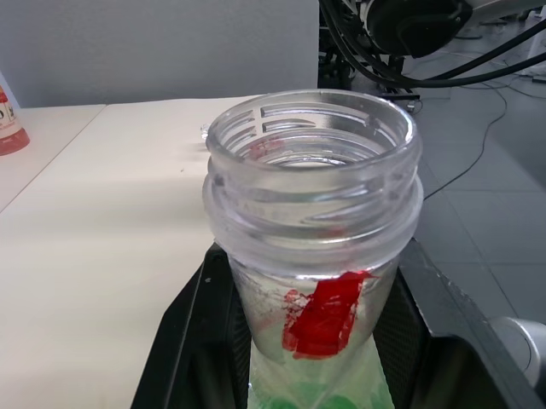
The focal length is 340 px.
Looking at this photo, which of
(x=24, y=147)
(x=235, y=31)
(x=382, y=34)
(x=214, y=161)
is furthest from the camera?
(x=235, y=31)

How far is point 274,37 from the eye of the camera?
0.598 m

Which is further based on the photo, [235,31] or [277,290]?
[235,31]

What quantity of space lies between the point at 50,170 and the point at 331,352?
1.536 ft

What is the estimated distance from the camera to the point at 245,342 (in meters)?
0.069

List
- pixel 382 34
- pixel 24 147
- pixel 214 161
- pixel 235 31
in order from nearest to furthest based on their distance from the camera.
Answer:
1. pixel 214 161
2. pixel 382 34
3. pixel 24 147
4. pixel 235 31

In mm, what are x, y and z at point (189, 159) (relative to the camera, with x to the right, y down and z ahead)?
(-105, -55, 422)

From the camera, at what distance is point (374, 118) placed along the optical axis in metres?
0.066

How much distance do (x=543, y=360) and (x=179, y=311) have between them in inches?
14.90

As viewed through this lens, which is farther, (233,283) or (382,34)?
(382,34)

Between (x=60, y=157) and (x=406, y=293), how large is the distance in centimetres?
50.5

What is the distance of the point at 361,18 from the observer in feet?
0.757

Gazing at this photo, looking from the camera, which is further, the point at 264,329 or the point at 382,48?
the point at 382,48

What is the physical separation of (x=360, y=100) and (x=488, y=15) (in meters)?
0.224

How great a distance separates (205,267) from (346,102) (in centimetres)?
4.5

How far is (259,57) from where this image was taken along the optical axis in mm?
620

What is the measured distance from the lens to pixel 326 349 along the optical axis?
0.064m

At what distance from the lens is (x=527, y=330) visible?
12.85 inches

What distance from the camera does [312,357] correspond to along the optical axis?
0.215 feet

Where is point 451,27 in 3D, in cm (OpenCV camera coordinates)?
(11.7, -11.4, 21.5)

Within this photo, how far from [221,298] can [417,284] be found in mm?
37

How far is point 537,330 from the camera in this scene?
1.069 feet

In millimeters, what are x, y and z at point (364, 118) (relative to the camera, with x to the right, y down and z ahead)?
(19, -17, 68)
